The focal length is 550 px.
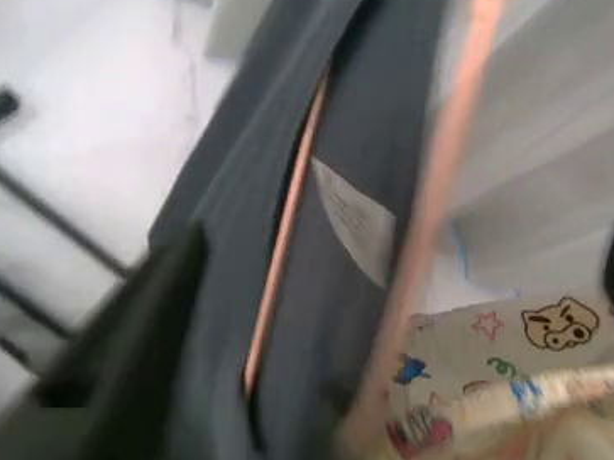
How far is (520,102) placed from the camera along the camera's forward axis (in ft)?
2.736

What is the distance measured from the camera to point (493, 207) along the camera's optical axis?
1.034 m

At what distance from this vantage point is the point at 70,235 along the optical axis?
1.036m

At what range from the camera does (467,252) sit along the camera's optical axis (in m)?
1.250

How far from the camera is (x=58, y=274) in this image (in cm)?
101.2

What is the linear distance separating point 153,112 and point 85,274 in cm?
35.7

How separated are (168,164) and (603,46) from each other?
2.670ft

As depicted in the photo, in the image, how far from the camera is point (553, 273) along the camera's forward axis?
109.0 centimetres

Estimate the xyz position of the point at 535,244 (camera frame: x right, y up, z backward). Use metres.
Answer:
(0.459, -0.028, -1.054)

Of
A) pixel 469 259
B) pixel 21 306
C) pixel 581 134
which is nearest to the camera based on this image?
pixel 581 134

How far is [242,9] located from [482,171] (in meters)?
0.566

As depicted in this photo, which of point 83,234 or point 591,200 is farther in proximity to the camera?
point 83,234

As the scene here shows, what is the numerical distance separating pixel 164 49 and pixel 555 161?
2.718ft

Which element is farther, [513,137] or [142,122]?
[142,122]

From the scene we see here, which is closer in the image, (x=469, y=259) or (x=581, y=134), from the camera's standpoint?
(x=581, y=134)

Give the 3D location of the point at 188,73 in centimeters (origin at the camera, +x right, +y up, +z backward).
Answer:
(-24.7, 33.2, -120.4)

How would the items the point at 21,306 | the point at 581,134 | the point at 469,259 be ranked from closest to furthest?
the point at 581,134
the point at 21,306
the point at 469,259

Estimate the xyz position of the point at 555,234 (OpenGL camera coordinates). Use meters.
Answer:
(0.472, -0.007, -0.992)

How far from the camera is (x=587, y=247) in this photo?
37.61 inches

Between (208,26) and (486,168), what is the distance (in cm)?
64.5

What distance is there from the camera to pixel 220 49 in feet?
3.983

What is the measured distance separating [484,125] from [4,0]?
0.942 meters

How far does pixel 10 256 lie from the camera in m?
0.995
